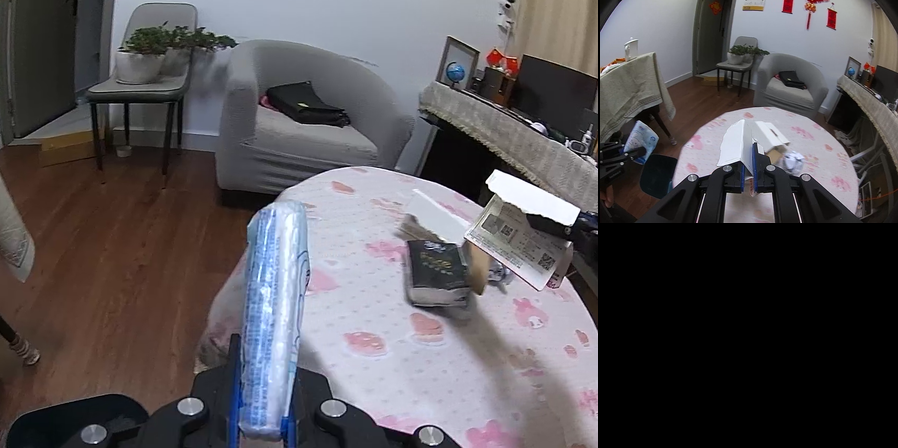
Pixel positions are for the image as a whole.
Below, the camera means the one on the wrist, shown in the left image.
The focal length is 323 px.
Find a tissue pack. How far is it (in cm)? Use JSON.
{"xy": [275, 315], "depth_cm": 8.9}
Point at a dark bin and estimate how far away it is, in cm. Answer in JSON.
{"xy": [46, 432], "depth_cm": 34.7}
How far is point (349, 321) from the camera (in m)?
0.22
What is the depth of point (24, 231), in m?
0.44
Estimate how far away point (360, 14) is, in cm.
120.2
